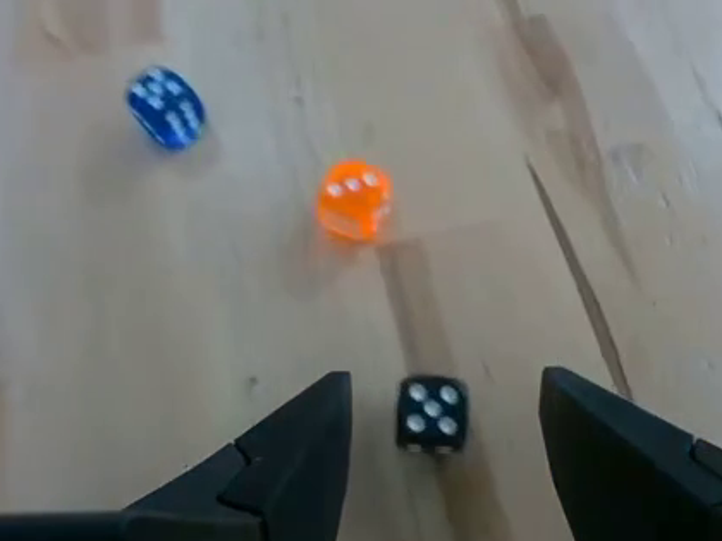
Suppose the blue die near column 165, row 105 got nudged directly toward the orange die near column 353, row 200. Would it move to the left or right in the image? Right.
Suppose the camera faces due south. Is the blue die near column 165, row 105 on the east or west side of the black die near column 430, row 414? East.
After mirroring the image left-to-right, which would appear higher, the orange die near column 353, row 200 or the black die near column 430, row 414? The orange die.
